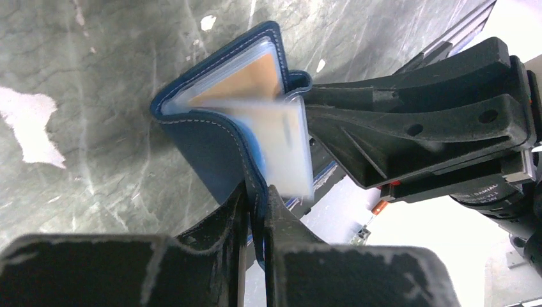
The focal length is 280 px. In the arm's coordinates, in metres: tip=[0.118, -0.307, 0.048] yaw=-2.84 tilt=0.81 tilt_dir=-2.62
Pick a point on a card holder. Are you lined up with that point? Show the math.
Card holder: pixel (192, 126)
Spot straight below the gripper: (209, 149)
Offset right in the picture ≈ -0.015 m
Offset up in the picture ≈ 0.033 m
Picture right, in the arm's axes = (cos(yaw), sin(yaw)) = (cos(-2.84), sin(-2.84)) = (-0.955, -0.297)
Picture up, in the arm's axes = (-sin(yaw), cos(yaw)) = (0.297, -0.955)
Move = offset right × picture right + offset up × picture up = -0.015 × (-0.955, -0.297) + 0.033 × (0.297, -0.955) = (0.024, -0.027) m
Target = tip + move = (0.118, -0.307) + (0.024, -0.027) = (0.142, -0.334) m
Length of the move = √(0.024² + (-0.027)²) = 0.036 m
Lined up (within 0.02 m)? 0.036 ≥ 0.02, so no
